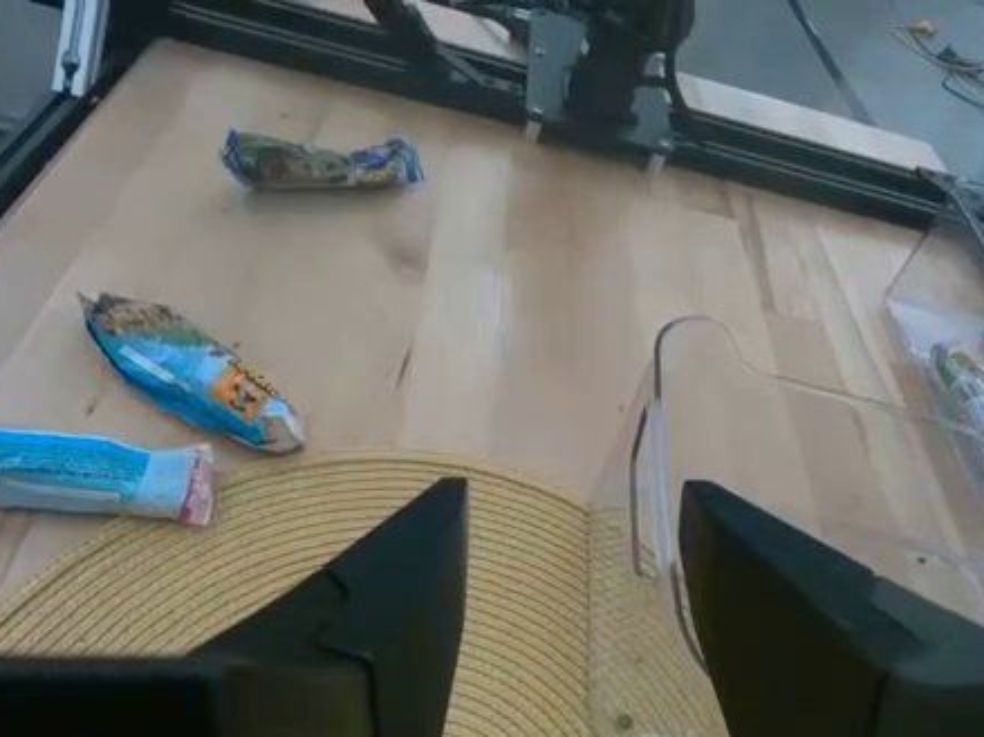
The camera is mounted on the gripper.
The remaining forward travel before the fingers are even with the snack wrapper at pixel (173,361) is 22.5 cm.
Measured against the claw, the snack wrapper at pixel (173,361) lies left.
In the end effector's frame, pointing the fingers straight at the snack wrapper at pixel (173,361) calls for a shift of 16.6 cm to the left and 4.5 cm down.
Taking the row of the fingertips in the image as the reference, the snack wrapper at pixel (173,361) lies above it.
